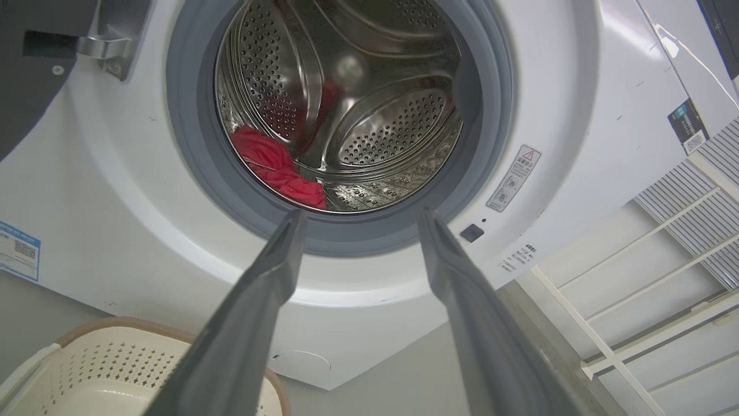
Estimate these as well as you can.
What is the depth value of the point at (64, 32)? (in inches) Roughly is fine. 7 inches
Range to the point at (245, 22)? (in inches) Roughly is fine. 22 inches
What distance separates the point at (71, 352) from the camera? (in inches) Roughly is fine. 12 inches
Need depth of the point at (589, 152) from the camera. (in inches) Roughly is fine. 11 inches
Given 27 inches, is the point at (160, 177) nearer the camera than that? Answer yes or no. yes
Is the point at (452, 184) more than 6 inches from where the picture was taken? Answer yes or no. yes
depth from camera for the point at (60, 110)
(in inches) Roughly is fine. 10 inches
What's the length of the vector from the point at (589, 152) to the point at (71, 352)? (in inches) Roughly is fine. 24 inches
